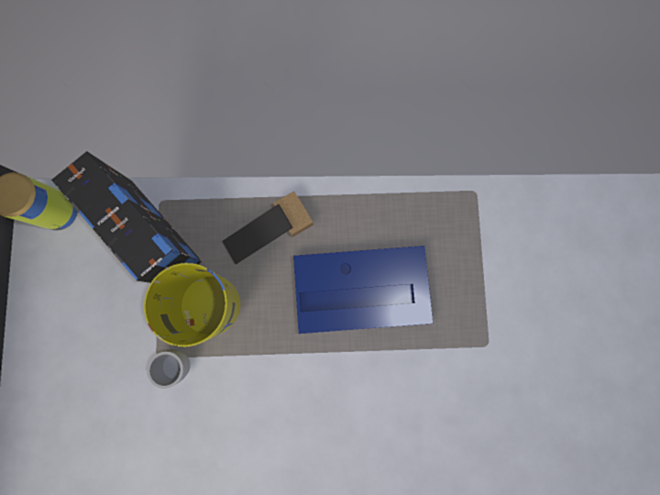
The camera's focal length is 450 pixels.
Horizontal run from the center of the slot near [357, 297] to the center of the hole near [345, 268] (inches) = 2
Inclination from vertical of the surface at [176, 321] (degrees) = 3
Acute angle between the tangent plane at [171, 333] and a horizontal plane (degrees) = 87
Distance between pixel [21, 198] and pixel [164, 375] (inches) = 13
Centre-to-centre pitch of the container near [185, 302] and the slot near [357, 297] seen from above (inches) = 10
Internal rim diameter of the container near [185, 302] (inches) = 4
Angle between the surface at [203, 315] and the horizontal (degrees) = 0
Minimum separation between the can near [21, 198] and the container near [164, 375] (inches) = 11
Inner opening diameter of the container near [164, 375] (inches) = 2
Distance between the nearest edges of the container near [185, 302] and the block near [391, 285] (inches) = 4
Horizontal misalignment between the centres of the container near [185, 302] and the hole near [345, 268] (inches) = 9
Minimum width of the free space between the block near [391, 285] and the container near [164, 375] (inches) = 7
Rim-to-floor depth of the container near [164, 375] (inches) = 2
